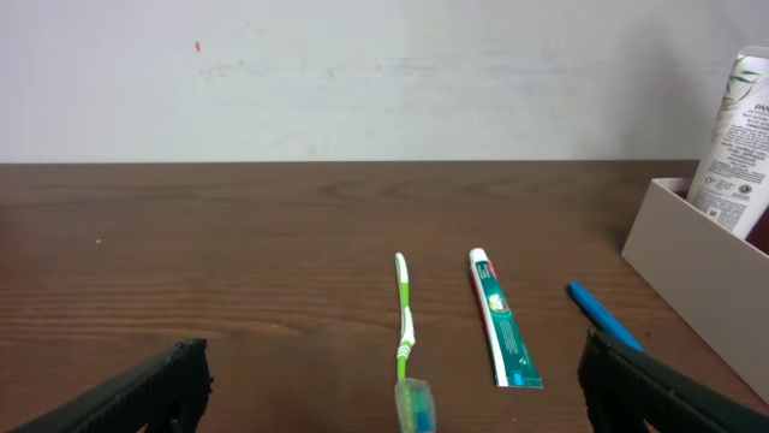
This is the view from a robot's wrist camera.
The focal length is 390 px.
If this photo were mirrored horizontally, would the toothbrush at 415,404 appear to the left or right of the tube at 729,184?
right

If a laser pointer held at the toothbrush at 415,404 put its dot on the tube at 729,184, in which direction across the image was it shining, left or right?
right

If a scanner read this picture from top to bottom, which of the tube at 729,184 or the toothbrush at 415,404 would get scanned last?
the toothbrush

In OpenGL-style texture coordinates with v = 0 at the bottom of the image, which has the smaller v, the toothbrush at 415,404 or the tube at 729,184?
the toothbrush

